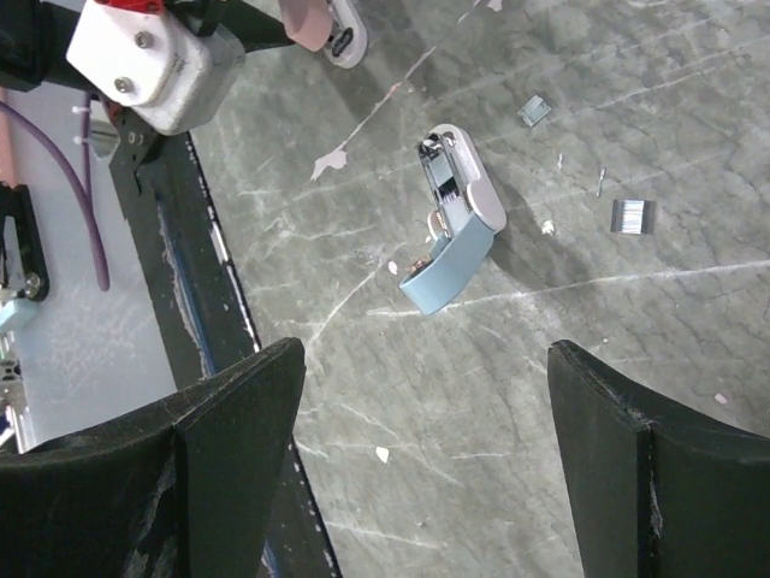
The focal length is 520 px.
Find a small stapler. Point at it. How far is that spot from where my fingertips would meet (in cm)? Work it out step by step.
Where the fingertips would meet: at (424, 352), depth ≈ 14.9 cm
Small stapler: at (5, 261), depth ≈ 60.8 cm
Ahead = object depth - fingertip depth = 60.8 - 14.9 = 45.9 cm
Right of the fingertips ≈ -51.2 cm
Down from the fingertips ≈ -4.8 cm
Straight-line distance = √(ahead² + right² + down²) = √(45.9² + (-51.2)² + (-4.8)²) = 68.9 cm
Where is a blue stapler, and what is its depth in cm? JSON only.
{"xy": [468, 216], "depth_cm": 23.5}
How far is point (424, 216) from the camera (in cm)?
27.9
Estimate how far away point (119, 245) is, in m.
0.49
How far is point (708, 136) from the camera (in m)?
0.20
